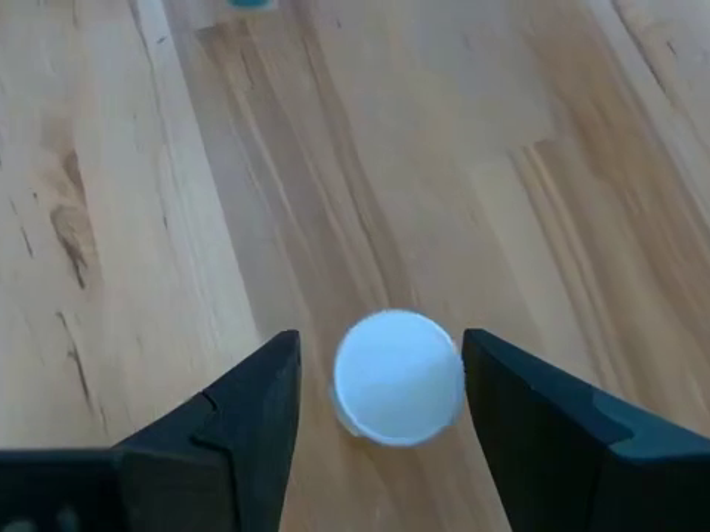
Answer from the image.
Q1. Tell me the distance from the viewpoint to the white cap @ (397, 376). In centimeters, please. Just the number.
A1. 9.4

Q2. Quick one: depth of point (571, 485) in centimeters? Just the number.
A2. 6.6

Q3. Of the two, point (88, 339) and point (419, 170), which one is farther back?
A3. point (419, 170)

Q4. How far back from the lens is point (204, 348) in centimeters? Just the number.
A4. 15.2

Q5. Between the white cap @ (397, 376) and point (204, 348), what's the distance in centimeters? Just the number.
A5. 8.1

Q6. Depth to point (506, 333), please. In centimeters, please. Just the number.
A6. 15.9

